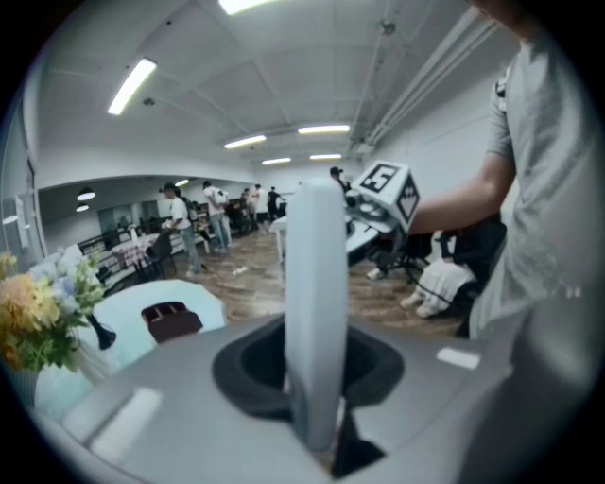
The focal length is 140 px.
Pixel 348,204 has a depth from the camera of 21.1 cm.
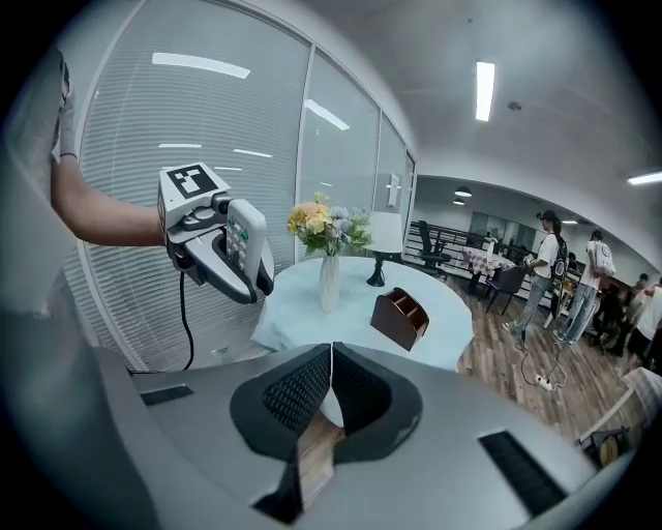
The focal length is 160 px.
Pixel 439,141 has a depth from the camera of 243.1 cm.
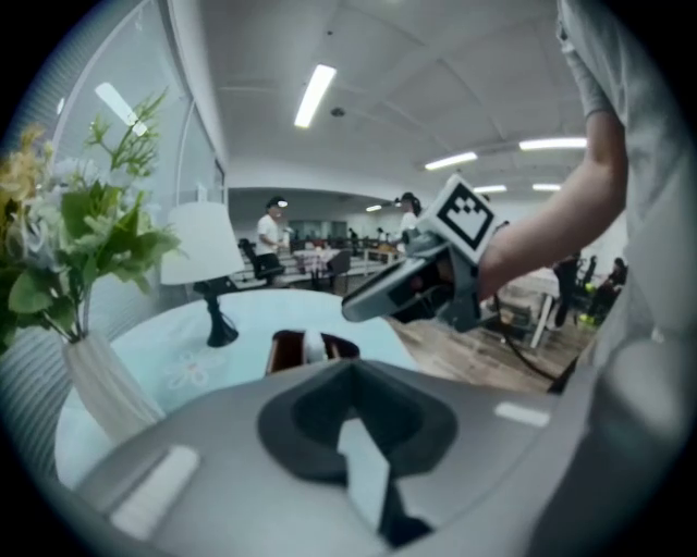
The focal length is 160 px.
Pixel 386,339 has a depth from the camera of 41.9 cm.
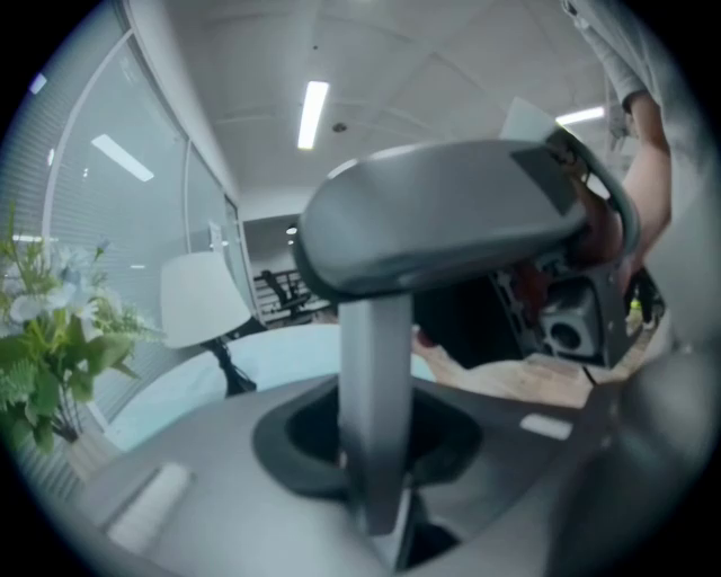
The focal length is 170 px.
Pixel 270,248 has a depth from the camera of 381.9 cm.
